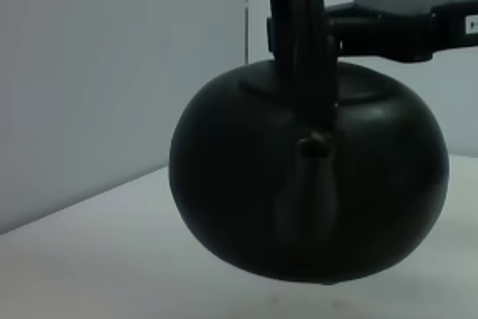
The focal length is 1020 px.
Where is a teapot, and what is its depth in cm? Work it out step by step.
Position in the image: (309, 162)
Edge pixels: (223, 76), (445, 192)
Apparent size = √((445 - 223)² + (192 - 76)²) = 250 px
Actual size ≈ 11.4 cm
Distance = focal length × actual size / apparent size = 1020 × 11.4 / 250 = 46.5 cm
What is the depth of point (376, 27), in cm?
51.2
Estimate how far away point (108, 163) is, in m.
0.811
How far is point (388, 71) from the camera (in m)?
0.942
